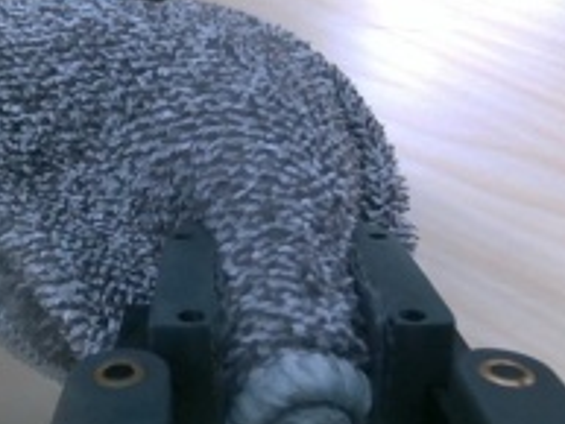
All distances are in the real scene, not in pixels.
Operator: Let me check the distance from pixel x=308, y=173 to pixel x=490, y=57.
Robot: 8.1 inches
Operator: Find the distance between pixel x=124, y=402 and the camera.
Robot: 2.4 inches
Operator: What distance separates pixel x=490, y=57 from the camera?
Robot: 10.9 inches
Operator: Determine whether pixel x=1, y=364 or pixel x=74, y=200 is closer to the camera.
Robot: Pixel x=74, y=200
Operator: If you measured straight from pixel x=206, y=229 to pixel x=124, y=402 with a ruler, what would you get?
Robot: 1.4 inches
